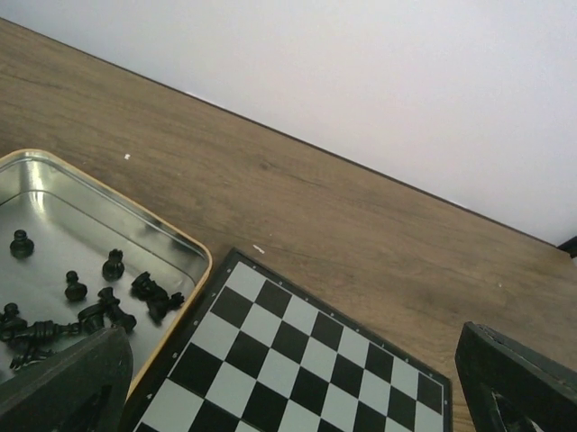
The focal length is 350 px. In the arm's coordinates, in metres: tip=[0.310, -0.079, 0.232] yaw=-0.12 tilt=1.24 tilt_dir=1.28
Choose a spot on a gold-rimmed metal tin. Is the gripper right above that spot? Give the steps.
Gold-rimmed metal tin: at (171, 238)
Going straight down, the gripper lands: below the picture
Error right in the picture ~ -0.032 m
Error up in the picture ~ 0.160 m
Picture right, in the arm's axes = (cos(yaw), sin(yaw)) = (cos(-0.12), sin(-0.12)) = (0.993, -0.120)
Picture up, in the arm's axes = (-sin(yaw), cos(yaw)) = (0.120, 0.993)
Move = error right * picture right + error up * picture up = -0.032 * (0.993, -0.120) + 0.160 * (0.120, 0.993) = (-0.013, 0.163) m
Goal = tip + move = (0.310, -0.079) + (-0.013, 0.163) = (0.297, 0.084) m
Length of the move = sqrt((-0.013)**2 + 0.163**2) = 0.164 m
Lined up (within 0.02 m)? 0.164 >= 0.02, so no
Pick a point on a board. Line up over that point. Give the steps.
Board: at (297, 360)
Going straight down, the gripper lands: below the picture
Error right in the picture ~ 0.102 m
Error up in the picture ~ 0.087 m
Picture right, in the arm's axes = (cos(yaw), sin(yaw)) = (cos(-0.12), sin(-0.12)) = (0.993, -0.120)
Picture up, in the arm's axes = (-sin(yaw), cos(yaw)) = (0.120, 0.993)
Move = error right * picture right + error up * picture up = 0.102 * (0.993, -0.120) + 0.087 * (0.120, 0.993) = (0.112, 0.074) m
Goal = tip + move = (0.310, -0.079) + (0.112, 0.074) = (0.422, -0.005) m
Length of the move = sqrt(0.112**2 + 0.074**2) = 0.134 m
Lined up before the move (within 0.02 m)? 0.134 >= 0.02, so no
